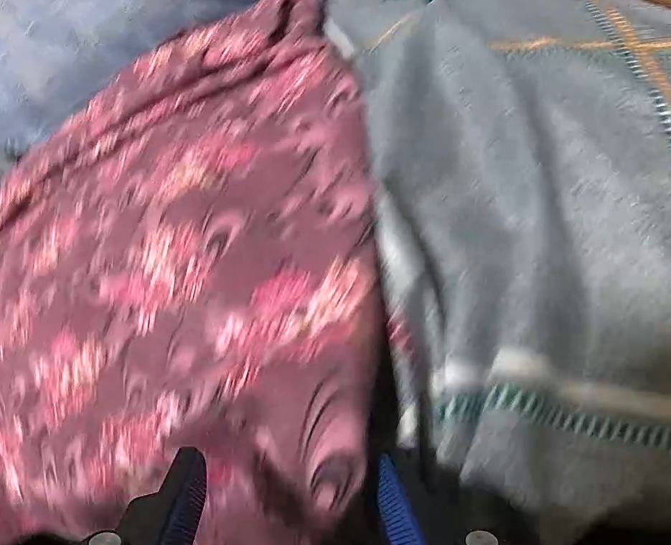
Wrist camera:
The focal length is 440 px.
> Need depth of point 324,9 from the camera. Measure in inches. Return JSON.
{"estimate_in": 12.3}
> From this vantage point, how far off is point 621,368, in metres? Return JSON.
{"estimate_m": 0.110}
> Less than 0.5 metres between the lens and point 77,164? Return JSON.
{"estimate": true}
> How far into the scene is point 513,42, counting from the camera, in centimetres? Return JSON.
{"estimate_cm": 19.0}
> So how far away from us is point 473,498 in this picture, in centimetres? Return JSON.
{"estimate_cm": 10.9}
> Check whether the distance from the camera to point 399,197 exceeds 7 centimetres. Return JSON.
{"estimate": true}
